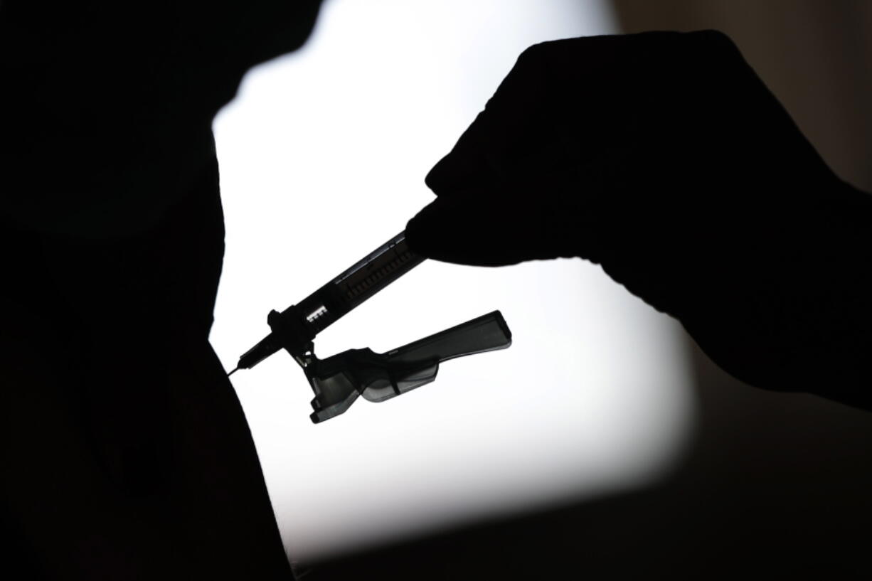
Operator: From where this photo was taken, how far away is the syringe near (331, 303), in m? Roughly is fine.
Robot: 0.20
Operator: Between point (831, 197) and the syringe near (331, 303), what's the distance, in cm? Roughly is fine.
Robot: 12
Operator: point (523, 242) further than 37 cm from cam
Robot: Nope
